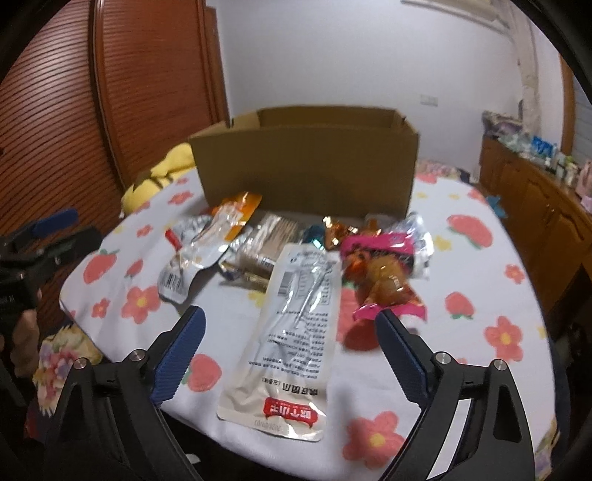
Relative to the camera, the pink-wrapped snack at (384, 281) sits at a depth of 16 cm.
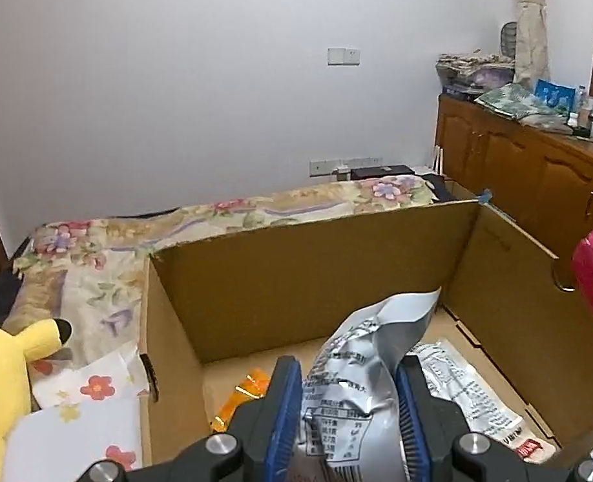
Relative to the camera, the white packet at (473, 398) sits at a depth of 28 cm.
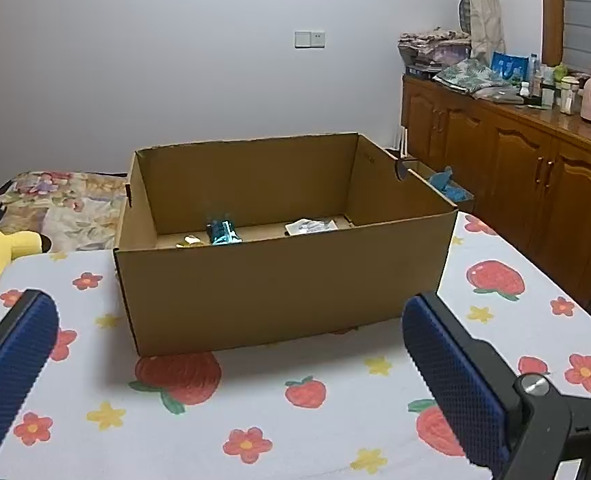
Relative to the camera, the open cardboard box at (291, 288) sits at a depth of 36 cm.
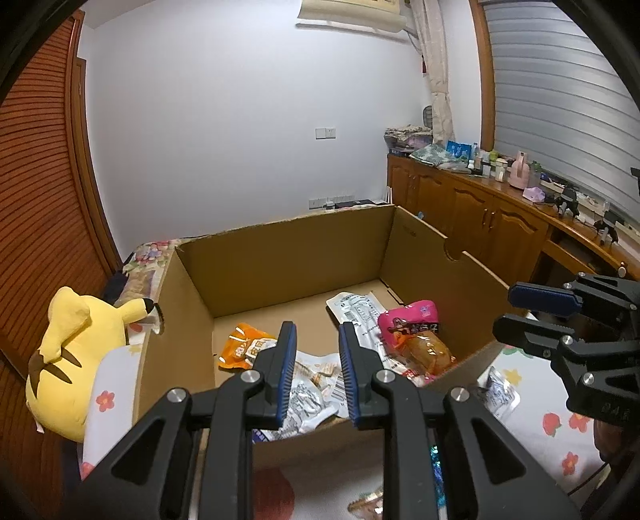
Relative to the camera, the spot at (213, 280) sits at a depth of 30 cm.
